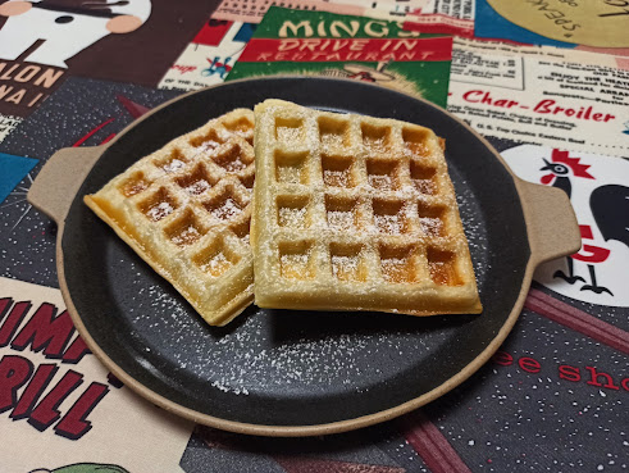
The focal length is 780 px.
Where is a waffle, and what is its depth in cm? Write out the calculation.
Position in the image: (356, 215)
Edge pixels: (256, 141), (479, 310)
Span in pixels = √((479 - 256)² + (310 - 141)²) = 280 px
Real span ≈ 12.8 cm
Depth = focal length × real span / span in pixels = 780 × 12.8 / 280 = 35.7 cm
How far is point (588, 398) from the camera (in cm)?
33.3
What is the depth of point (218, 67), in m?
0.502
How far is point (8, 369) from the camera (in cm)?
34.1
